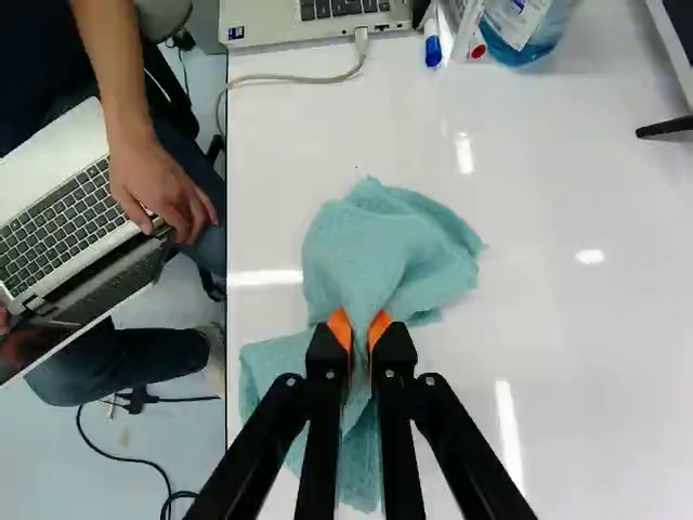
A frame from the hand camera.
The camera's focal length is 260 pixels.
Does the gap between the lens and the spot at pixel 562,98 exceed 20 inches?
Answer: No
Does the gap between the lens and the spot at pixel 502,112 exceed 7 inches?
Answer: Yes
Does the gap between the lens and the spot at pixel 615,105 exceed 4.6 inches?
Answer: Yes
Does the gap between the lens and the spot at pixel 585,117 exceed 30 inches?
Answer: No
